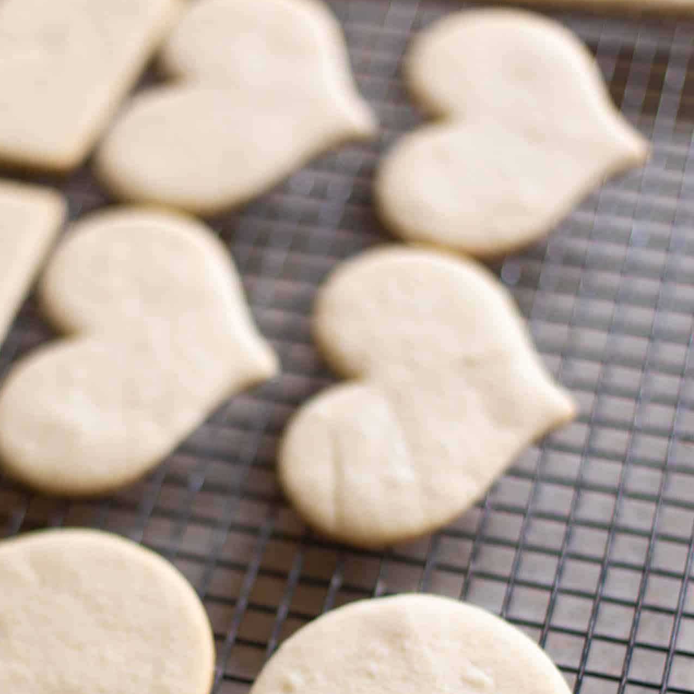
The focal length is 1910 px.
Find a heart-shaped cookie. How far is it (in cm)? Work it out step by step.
Pixel: (413, 397)
Edge pixels: (344, 541), (478, 266)
Apparent size = sqrt((478 - 344)^2 + (541 - 266)^2) = 306 px
Physical size: about 7.4 cm
Distance from the camera = focal length * physical size / apparent size = 1910 * 7.4 / 306 = 46.2 cm
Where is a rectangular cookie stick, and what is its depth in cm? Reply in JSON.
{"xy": [48, 61], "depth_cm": 54.7}
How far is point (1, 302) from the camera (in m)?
0.495
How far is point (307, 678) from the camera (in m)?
0.418
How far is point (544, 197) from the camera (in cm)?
50.4
